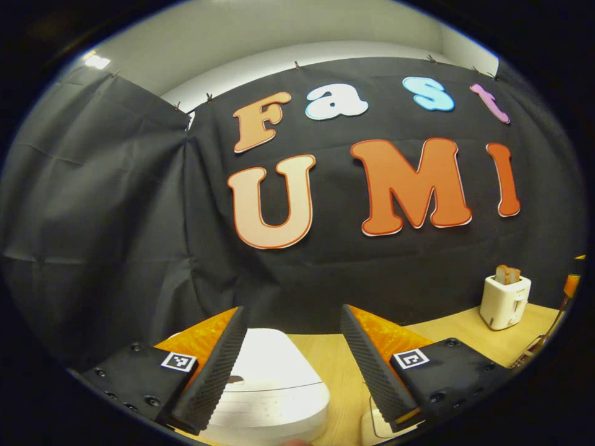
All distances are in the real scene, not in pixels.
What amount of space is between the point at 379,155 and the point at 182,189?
833 millimetres

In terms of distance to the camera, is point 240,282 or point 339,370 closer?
point 339,370

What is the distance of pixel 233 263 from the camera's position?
0.73 metres

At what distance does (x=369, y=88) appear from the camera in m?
0.55

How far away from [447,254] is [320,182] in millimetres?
470

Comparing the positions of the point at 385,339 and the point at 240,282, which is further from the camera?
the point at 240,282

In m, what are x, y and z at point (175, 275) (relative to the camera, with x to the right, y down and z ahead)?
(-0.487, 0.239, 0.662)

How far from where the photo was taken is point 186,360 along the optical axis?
59 millimetres

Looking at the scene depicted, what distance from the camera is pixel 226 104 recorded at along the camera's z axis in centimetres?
81.9

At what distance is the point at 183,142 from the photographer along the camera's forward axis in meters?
0.88

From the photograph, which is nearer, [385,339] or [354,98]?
[385,339]

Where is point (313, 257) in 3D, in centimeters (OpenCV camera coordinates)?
(4.8, 11.8, 58.0)

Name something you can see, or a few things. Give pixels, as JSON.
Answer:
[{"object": "rice cooker", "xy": [271, 384]}]

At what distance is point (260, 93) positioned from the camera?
0.75 metres

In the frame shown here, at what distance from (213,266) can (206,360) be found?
0.74m

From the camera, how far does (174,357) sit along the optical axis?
0.06 metres

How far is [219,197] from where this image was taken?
75.3 cm

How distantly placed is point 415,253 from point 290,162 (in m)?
0.50
